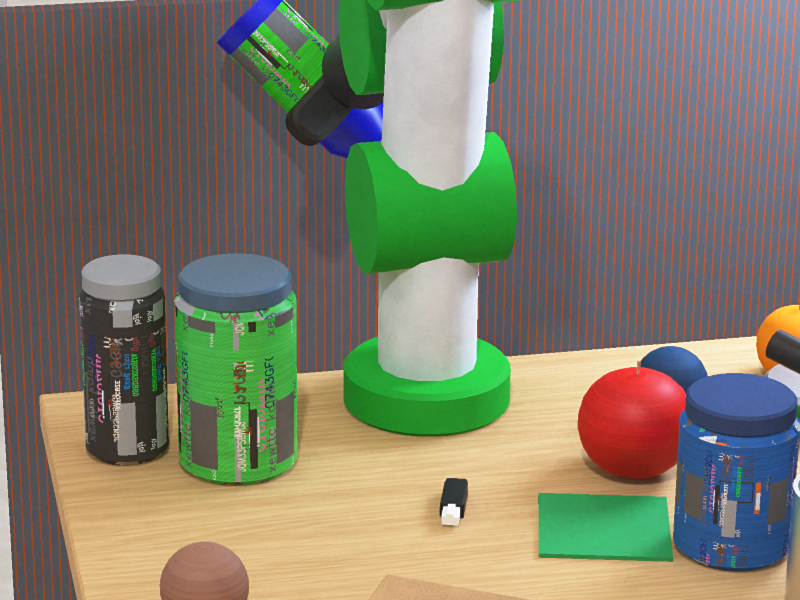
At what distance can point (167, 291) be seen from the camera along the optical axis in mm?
2291

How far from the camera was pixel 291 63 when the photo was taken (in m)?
2.12

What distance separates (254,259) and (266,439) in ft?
0.42

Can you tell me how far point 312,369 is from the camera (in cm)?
235.2

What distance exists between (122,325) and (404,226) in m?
0.21

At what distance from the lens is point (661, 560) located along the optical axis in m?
1.70

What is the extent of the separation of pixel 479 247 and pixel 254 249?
0.49 meters

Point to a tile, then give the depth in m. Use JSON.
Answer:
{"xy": [604, 527], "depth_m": 1.739}

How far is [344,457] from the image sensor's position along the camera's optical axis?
184.3 cm

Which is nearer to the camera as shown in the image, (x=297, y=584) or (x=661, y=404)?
(x=297, y=584)

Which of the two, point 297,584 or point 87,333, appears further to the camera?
point 87,333

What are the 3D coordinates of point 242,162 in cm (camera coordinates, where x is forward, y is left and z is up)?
(225.9, 14.1, 12.3)

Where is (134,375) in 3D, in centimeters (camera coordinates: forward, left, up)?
(179.5, 18.8, -5.4)

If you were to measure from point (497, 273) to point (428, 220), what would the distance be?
1.771ft

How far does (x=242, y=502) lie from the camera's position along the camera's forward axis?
1776 millimetres

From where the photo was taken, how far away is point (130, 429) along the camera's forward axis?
5.938 ft

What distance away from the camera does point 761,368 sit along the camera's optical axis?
2.00 metres
